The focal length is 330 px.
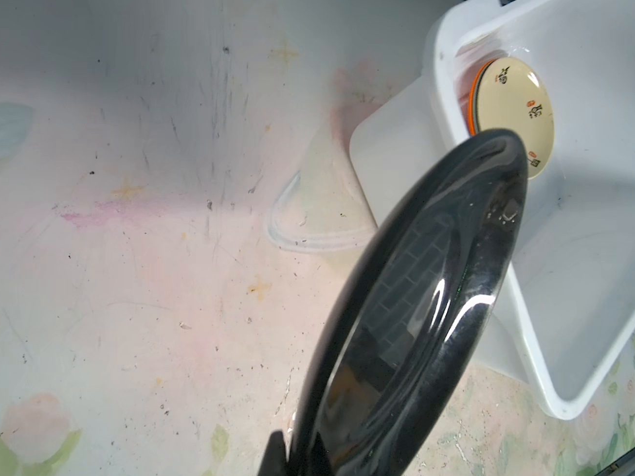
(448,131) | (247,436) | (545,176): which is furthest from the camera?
(545,176)

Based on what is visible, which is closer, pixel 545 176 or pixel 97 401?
pixel 97 401

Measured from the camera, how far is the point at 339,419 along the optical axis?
0.369ft

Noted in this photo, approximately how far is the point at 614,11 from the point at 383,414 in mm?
540

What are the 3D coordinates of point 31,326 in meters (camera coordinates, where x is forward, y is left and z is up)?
(0.217, 0.206, -0.059)

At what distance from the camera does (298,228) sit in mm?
326

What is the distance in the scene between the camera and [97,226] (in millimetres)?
242

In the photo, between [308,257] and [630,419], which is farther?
[630,419]

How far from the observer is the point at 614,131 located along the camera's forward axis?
1.582 feet

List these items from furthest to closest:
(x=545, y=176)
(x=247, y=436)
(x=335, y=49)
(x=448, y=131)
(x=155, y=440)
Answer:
(x=545, y=176) > (x=335, y=49) > (x=247, y=436) > (x=155, y=440) > (x=448, y=131)

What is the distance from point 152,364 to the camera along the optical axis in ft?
0.83

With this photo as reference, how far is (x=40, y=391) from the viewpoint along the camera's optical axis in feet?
0.71

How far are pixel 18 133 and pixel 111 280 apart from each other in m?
0.12

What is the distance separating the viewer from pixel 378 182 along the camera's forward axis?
330 millimetres

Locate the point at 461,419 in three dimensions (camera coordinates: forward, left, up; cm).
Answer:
(43.3, -18.7, -22.4)

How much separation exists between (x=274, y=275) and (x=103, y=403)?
16.7 centimetres

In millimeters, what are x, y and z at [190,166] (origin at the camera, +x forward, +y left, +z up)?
(278, 112, 57)

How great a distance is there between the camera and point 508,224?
151 millimetres

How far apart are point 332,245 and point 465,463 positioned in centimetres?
33.6

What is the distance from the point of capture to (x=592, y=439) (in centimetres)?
60.1

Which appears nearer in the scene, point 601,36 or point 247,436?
point 247,436

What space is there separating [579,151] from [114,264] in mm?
617

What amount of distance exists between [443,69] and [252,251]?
0.645 feet
